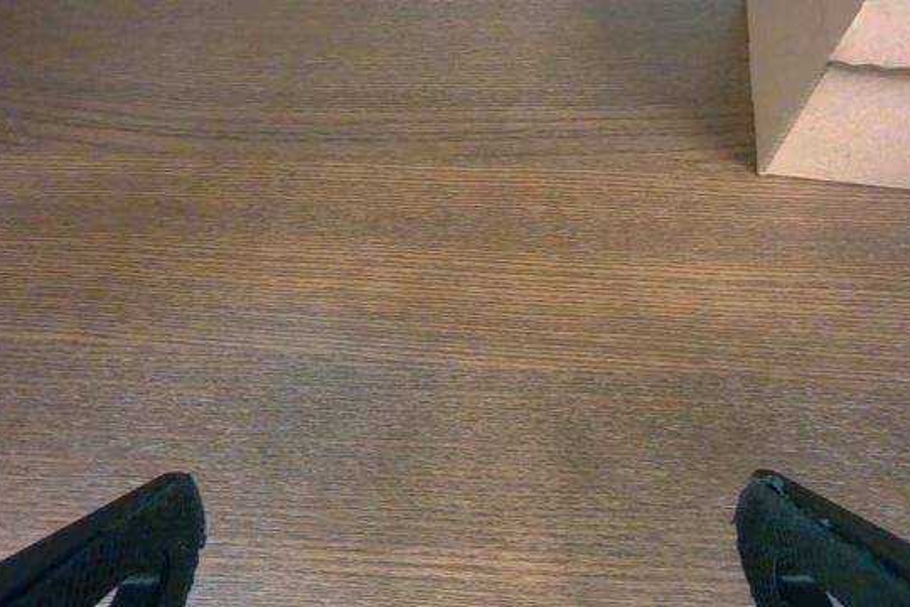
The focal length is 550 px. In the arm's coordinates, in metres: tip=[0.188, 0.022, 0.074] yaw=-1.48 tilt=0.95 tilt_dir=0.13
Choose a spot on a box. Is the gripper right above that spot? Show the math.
Box: pixel (885, 73)
Spot straight below the gripper: (487, 544)
Gap right in the picture ≈ 0.136 m
Gap up in the picture ≈ 0.139 m
Picture right, in the arm's axes = (cos(yaw), sin(yaw)) = (cos(-1.48), sin(-1.48)) = (0.091, -0.996)
Picture up, in the arm's axes = (-sin(yaw), cos(yaw)) = (0.996, 0.091)
Move = gap right × picture right + gap up × picture up = 0.136 × (0.091, -0.996) + 0.139 × (0.996, 0.091) = (0.151, -0.123) m
New position = tip + move = (0.188, 0.022) + (0.151, -0.123) = (0.339, -0.101) m
Distance to move = √(0.151² + (-0.123)²) = 0.195 m
Lined up (within 0.02 m)? 0.195 ≥ 0.02, so no
